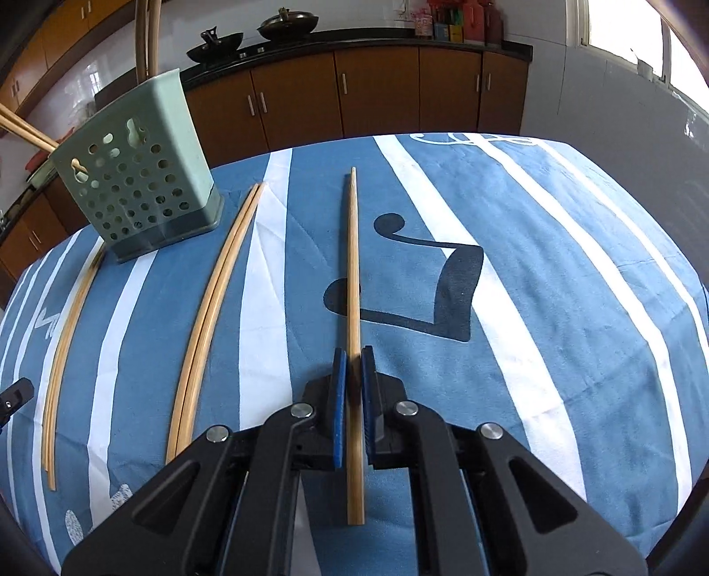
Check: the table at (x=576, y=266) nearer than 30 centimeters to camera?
yep

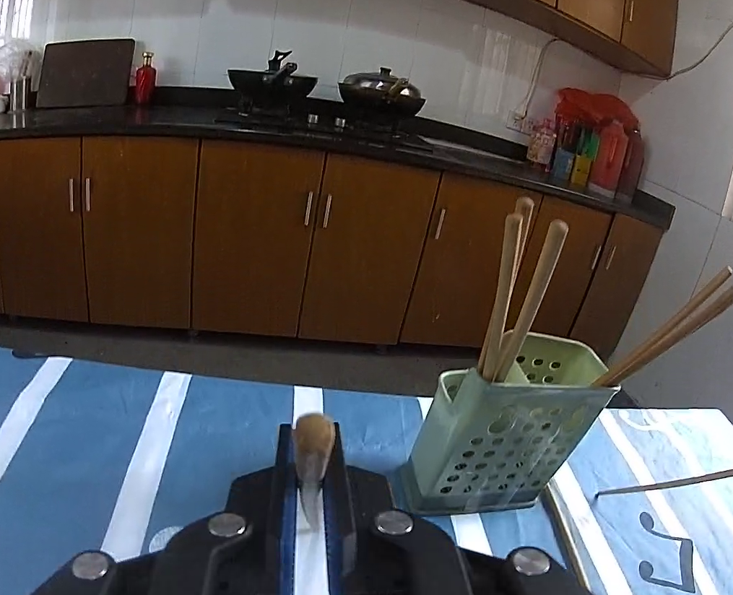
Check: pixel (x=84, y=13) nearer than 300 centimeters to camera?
yep

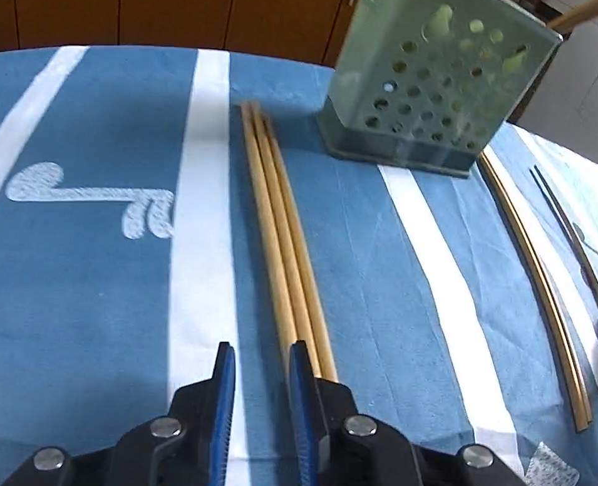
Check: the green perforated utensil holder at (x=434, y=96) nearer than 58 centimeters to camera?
yep

